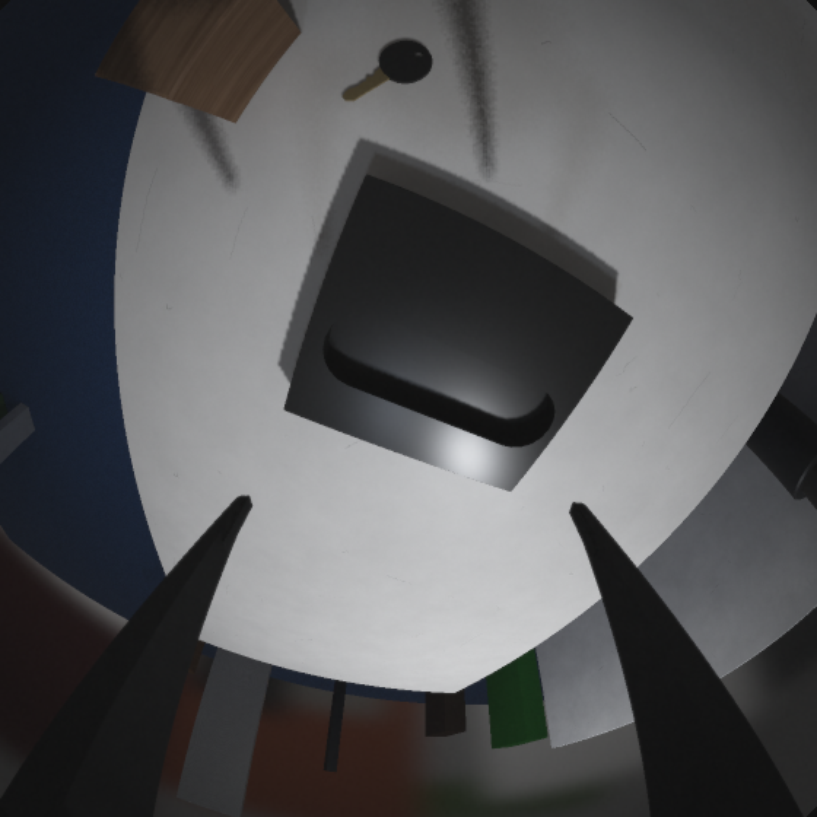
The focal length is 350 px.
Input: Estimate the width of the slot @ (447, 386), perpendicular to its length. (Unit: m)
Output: 0.039 m.
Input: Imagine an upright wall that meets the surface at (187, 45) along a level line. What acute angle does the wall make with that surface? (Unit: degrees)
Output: 90 deg.
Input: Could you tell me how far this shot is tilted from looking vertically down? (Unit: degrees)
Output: 31 deg.
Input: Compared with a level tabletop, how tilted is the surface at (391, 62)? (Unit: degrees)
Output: 0 deg.
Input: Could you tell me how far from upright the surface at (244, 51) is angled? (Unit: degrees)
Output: 0 deg.
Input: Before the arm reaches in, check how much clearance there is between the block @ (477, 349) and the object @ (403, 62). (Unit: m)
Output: 0.042 m.
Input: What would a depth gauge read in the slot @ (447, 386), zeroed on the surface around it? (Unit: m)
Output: 0.013 m.
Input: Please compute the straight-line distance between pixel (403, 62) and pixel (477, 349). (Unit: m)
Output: 0.145 m.
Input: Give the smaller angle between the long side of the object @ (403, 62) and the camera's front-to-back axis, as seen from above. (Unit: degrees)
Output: 35 deg.
